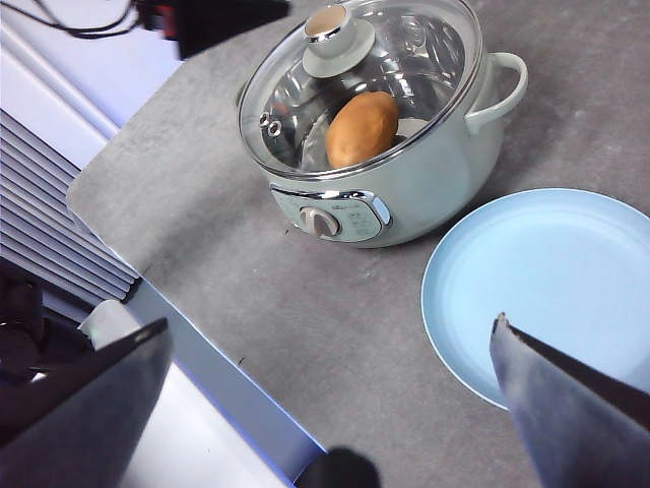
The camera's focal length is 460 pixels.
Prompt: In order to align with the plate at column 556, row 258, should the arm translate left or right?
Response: right

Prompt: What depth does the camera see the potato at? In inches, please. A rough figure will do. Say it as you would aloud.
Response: seventeen inches

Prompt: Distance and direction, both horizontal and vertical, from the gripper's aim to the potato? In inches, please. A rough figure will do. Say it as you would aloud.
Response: one inch to the right / zero inches up

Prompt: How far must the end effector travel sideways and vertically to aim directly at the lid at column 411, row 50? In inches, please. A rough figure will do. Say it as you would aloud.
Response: three inches to the right / three inches up

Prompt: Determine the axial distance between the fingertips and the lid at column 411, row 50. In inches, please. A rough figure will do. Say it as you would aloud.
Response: sixteen inches

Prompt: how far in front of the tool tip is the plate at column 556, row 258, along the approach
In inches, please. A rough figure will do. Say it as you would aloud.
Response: ten inches

